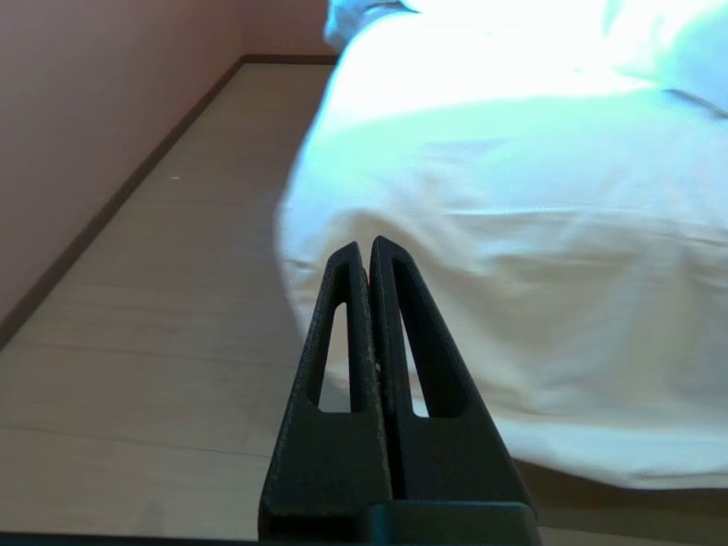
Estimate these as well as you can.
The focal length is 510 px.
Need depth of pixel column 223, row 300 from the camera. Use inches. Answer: 45.3 inches
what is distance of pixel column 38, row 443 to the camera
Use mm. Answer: 853 millimeters
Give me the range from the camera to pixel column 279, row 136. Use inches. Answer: 73.0 inches
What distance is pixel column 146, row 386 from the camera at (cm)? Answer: 95.4 centimeters
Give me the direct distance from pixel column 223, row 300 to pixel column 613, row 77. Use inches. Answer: 34.1 inches
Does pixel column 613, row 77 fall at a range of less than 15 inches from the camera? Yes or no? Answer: no
